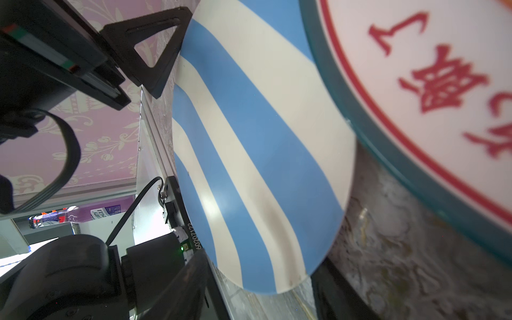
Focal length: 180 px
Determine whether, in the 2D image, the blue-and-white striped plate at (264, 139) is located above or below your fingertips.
above
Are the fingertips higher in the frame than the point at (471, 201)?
no
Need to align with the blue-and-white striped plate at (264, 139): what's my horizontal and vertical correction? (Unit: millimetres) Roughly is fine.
5 right, 48 up
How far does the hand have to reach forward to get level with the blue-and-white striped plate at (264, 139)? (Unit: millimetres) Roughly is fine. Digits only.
37
